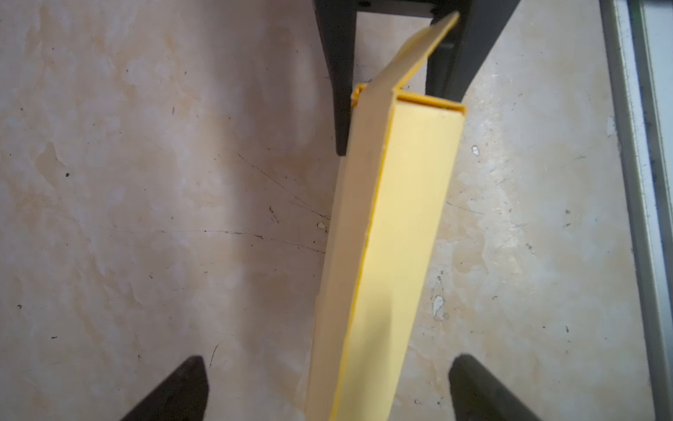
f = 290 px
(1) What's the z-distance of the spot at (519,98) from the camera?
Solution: approx. 9 in
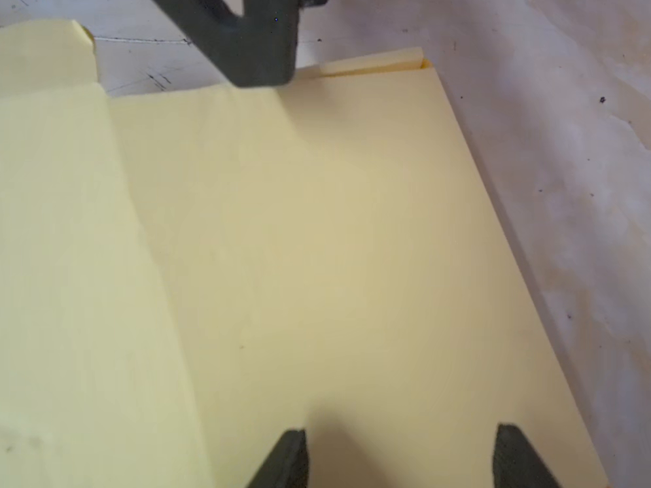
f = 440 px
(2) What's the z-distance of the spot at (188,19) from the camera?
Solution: approx. 4 in
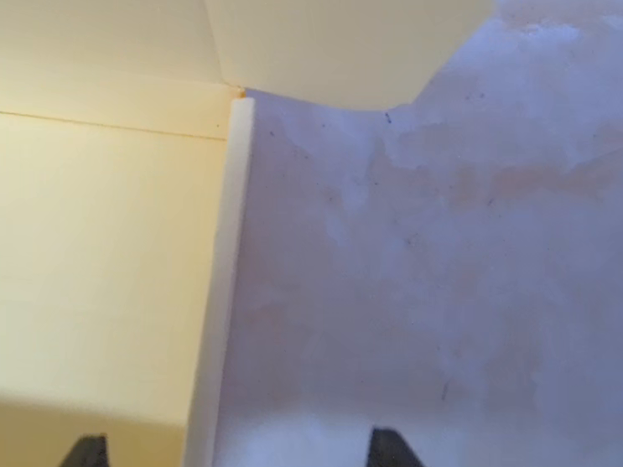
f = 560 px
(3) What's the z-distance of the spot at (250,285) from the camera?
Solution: approx. 7 in
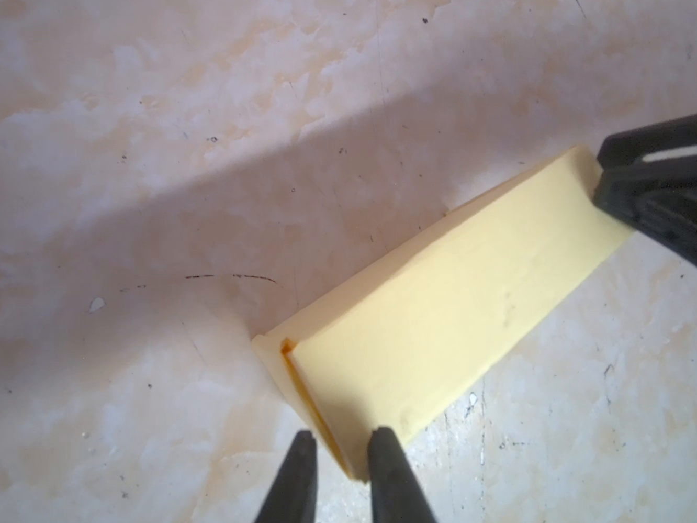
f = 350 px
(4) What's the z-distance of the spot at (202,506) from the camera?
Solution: approx. 7 in
